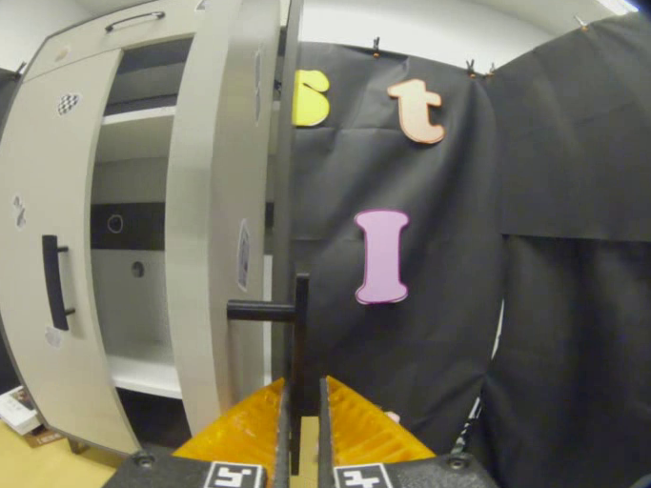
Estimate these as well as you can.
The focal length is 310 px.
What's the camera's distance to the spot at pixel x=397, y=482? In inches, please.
2.1 in
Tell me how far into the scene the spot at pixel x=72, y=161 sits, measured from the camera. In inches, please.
12.0 in
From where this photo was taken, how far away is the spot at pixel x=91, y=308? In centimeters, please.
32.7 cm
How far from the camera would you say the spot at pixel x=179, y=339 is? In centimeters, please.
10.1 cm
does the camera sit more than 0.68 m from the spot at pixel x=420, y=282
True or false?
True
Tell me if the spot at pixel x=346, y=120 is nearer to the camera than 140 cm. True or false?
True
